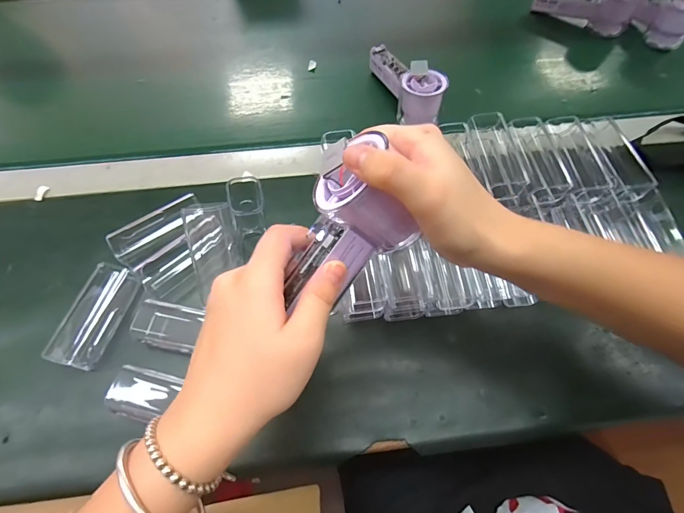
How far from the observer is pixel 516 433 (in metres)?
0.323

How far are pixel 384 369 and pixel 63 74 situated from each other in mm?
1605

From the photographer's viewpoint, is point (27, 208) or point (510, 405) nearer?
point (510, 405)

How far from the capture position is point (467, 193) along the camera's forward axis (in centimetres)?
20.3

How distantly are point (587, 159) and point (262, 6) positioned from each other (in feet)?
2.418

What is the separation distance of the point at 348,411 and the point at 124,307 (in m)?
0.239

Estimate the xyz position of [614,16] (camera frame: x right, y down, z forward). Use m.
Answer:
(0.422, -0.372, 0.561)

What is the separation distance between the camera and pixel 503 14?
2.278 ft

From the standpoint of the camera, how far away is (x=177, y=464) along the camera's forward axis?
6.80 inches

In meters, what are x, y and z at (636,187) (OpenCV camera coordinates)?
(0.312, -0.073, 0.385)

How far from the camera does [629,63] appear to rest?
1.919 feet

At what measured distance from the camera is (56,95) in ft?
4.387

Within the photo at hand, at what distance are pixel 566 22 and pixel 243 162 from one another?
1.923 ft

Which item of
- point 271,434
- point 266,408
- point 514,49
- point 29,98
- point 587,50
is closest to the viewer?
point 266,408

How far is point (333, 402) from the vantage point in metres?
0.332

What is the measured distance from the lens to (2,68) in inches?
47.80

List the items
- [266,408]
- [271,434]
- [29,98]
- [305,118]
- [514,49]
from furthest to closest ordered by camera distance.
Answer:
[29,98] > [305,118] > [514,49] > [271,434] > [266,408]

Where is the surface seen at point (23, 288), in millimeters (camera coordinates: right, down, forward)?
(-334, 33, 381)

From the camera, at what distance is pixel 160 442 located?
0.592 ft

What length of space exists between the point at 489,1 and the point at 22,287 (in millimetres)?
862

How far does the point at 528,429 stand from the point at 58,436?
1.357 feet

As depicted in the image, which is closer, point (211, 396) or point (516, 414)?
point (211, 396)

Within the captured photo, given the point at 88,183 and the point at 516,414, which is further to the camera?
the point at 88,183
